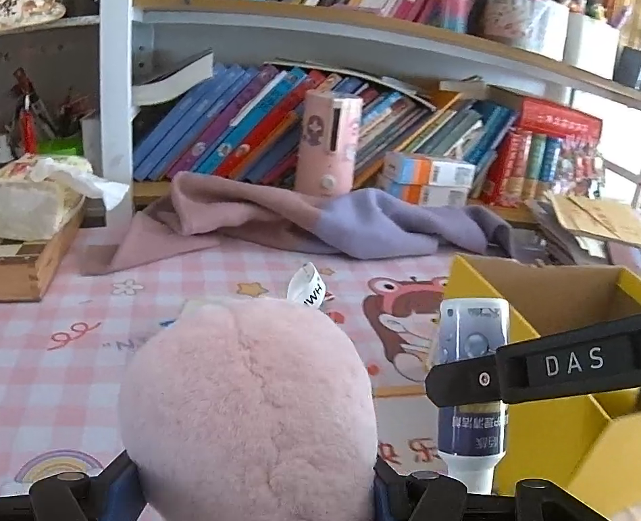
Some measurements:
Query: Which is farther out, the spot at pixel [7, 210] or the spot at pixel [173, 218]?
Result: The spot at pixel [173, 218]
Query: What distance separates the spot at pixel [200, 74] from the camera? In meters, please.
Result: Around 0.67m
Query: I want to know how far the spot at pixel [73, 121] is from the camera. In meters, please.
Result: Around 0.75m
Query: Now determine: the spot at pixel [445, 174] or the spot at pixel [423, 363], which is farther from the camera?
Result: The spot at pixel [445, 174]
